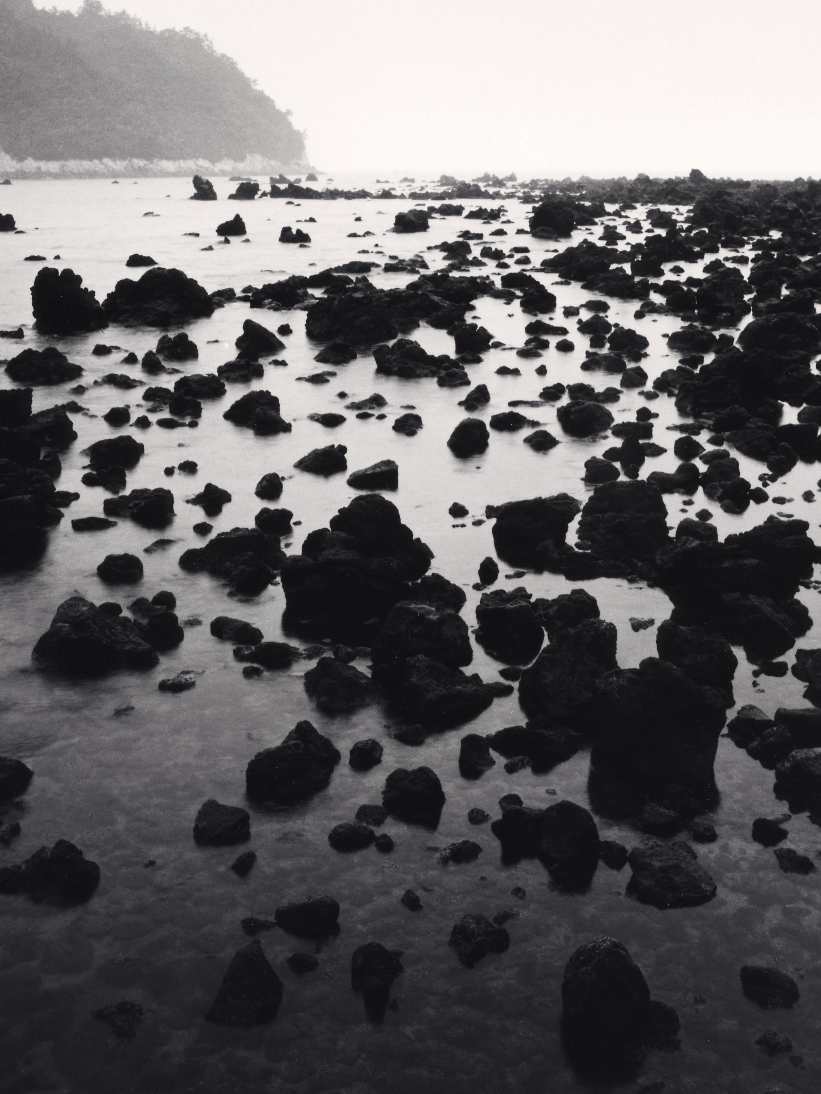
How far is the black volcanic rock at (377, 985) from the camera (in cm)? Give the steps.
Edge pixels: (376, 942), (376, 1023)
Actual size ≈ 37.3 cm
Size in pixels = 1023 - 942 = 81 px
Focal length ≈ 960 px
Depth = focal length * actual size / size in pixels = 960 * 37.3 / 81 = 442.1 cm
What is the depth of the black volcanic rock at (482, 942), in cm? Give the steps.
Edge pixels: (452, 950), (503, 925)
Actual size ≈ 27.5 cm
Size in pixels = sqrt((503 - 452)^2 + (950 - 925)^2) = 57 px
Depth = focal length * actual size / size in pixels = 960 * 27.5 / 57 = 463.2 cm
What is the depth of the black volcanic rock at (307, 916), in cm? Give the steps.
Edge pixels: (274, 918), (338, 918)
Actual size ≈ 31.9 cm
Size in pixels = 338 - 274 = 64 px
Depth = focal length * actual size / size in pixels = 960 * 31.9 / 64 = 478.5 cm
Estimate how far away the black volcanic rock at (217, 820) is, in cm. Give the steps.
Edge pixels: (193, 824), (250, 824)
Actual size ≈ 32.6 cm
Size in pixels = 250 - 193 = 57 px
Depth = focal length * actual size / size in pixels = 960 * 32.6 / 57 = 549.1 cm
